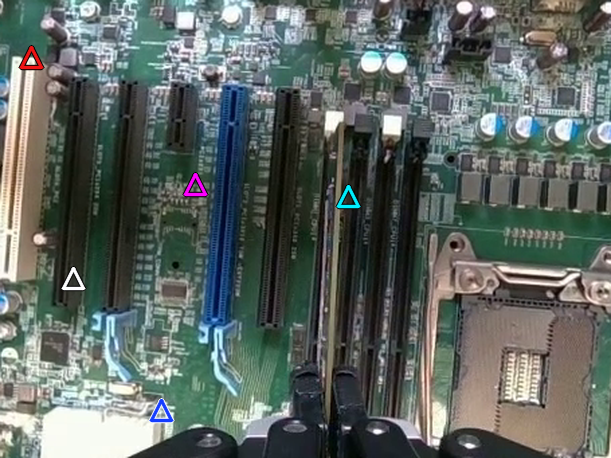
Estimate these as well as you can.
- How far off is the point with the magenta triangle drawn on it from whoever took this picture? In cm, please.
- 20.7 centimeters.
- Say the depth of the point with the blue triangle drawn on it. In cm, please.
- 20.5 centimeters.
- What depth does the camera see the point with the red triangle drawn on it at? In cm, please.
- 21.0 centimeters.
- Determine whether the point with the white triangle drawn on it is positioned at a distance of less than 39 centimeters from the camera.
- Yep.
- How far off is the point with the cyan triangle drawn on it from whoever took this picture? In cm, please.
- 20.1 centimeters.
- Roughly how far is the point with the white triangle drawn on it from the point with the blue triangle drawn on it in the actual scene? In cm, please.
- 6.2 centimeters.
